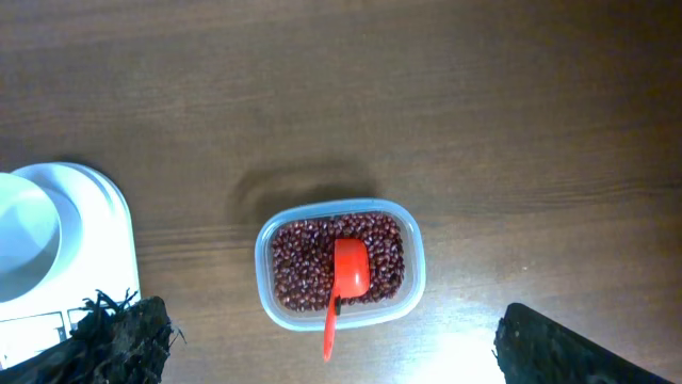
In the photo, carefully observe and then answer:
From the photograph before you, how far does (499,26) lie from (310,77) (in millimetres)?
246

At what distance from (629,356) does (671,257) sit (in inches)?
5.08

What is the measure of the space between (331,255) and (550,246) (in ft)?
0.872

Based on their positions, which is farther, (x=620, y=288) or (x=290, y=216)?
(x=620, y=288)

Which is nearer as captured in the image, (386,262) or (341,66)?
(386,262)

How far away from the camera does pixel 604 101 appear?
0.424 metres

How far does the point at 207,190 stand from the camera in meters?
0.407

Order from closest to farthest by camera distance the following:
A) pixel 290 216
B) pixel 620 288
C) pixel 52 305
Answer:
pixel 290 216 < pixel 52 305 < pixel 620 288

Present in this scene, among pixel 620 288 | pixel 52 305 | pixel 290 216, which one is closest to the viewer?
pixel 290 216

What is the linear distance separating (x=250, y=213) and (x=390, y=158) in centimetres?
17.8

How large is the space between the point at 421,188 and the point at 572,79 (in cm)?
23.6

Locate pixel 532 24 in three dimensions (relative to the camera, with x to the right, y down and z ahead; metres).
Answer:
(0.245, -0.211, 0.432)

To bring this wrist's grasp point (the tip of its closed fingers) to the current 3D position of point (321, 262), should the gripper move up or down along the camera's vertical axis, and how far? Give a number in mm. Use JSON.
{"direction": "down", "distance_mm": 38}

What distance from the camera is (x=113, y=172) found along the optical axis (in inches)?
16.00

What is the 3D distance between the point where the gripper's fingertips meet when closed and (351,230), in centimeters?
26.2

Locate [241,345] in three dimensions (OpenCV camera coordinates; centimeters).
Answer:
(-11.1, 17.6, 39.5)

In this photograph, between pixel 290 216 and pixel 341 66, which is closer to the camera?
pixel 290 216

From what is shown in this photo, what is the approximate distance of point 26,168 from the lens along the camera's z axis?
36.6 centimetres

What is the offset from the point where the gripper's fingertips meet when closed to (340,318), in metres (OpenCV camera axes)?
(0.003, 0.087, 0.236)

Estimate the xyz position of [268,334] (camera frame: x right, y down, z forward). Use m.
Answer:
(-0.080, 0.164, 0.396)

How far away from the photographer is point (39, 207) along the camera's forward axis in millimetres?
359

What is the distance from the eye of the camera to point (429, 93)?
42.2 centimetres

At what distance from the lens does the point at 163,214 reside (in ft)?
1.324

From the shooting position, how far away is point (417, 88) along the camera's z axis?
422mm

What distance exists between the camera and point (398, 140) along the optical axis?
416 mm

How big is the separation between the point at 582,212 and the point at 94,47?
2.055ft

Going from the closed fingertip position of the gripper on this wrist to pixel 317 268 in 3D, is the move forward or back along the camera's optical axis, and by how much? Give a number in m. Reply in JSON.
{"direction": "forward", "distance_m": 0.257}
